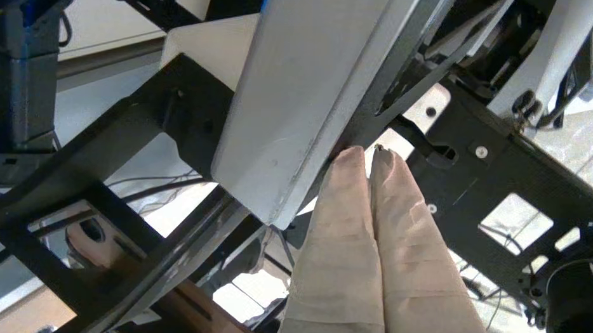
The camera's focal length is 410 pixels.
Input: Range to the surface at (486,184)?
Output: 41.2 centimeters
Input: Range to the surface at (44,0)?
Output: 43.0 centimeters
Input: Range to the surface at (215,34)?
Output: 27.6 centimeters
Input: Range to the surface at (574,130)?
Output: 98.2 centimeters
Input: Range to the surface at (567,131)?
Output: 99.3 centimeters
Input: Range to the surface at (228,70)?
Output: 25.8 centimeters
